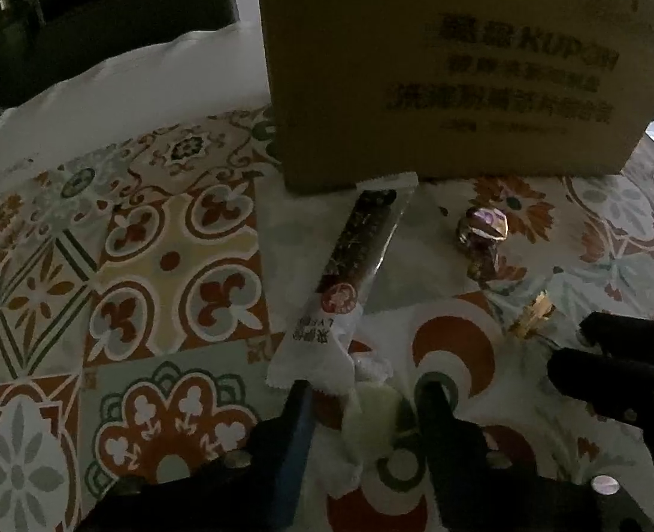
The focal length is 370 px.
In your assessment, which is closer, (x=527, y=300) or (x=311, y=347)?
(x=311, y=347)

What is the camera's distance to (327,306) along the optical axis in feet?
0.424

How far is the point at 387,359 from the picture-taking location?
133 mm

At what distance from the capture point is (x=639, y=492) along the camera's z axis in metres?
0.086

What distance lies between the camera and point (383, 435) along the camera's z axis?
0.371ft

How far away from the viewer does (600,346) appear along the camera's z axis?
4.41 inches

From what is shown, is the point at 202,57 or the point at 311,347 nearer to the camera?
the point at 311,347

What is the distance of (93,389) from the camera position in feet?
0.427

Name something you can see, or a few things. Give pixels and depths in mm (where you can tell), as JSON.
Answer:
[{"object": "foil-wrapped candy", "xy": [482, 227], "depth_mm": 150}, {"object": "cardboard box", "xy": [461, 53], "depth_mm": 128}, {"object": "pale green candy", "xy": [371, 421], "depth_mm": 113}, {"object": "long snack bar", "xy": [359, 263], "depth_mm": 142}, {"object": "patterned mat", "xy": [42, 310]}, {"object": "tabletop", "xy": [90, 89], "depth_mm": 355}]

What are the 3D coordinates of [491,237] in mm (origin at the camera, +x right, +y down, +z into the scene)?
(71, -13, 148)

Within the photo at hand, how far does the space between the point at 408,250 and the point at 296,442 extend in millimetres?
104

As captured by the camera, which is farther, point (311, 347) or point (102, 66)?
point (102, 66)

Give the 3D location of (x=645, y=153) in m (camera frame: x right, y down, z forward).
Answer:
(0.283, -0.113, 0.231)

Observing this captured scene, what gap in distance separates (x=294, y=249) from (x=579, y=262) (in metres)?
0.144

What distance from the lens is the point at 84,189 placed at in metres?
0.216

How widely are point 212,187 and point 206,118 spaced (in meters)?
0.091

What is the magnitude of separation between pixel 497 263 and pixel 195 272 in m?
0.139

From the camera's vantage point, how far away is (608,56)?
0.122 m
